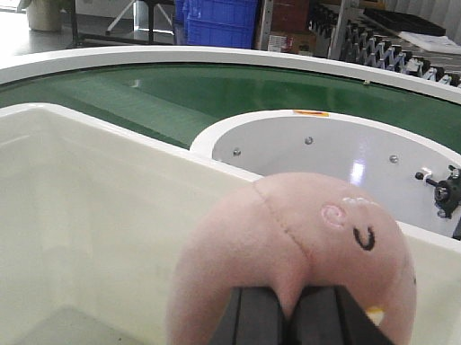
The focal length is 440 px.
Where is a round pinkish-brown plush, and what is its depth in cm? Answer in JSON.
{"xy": [288, 233], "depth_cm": 11.6}
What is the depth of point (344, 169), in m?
1.057
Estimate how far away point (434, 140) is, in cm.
112.0
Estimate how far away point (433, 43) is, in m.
2.430
